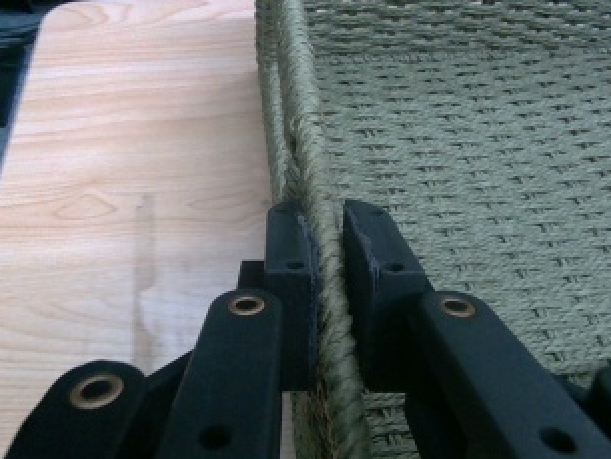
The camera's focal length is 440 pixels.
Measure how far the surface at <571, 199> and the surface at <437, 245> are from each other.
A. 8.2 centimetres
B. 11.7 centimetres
A

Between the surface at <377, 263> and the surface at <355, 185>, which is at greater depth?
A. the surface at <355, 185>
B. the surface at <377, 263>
A

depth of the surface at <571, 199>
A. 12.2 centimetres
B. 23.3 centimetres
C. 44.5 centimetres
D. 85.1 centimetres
B

